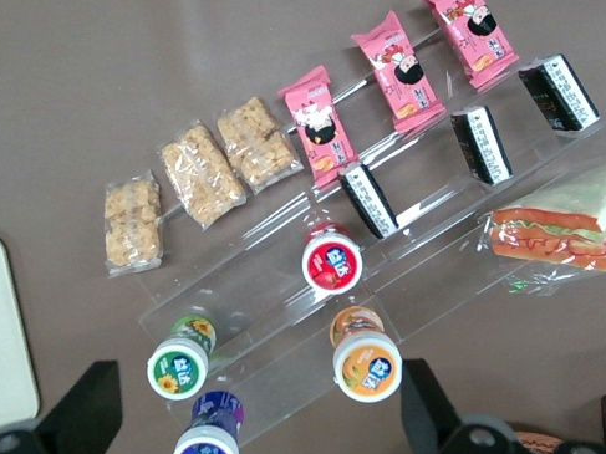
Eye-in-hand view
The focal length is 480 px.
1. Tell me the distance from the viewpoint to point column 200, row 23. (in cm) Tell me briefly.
Approximately 56.7 centimetres.
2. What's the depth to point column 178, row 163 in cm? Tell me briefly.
The depth is 56.6 centimetres.
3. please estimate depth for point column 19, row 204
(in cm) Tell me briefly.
60.1 centimetres.
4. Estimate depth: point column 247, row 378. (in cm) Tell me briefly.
Around 63.8 centimetres.
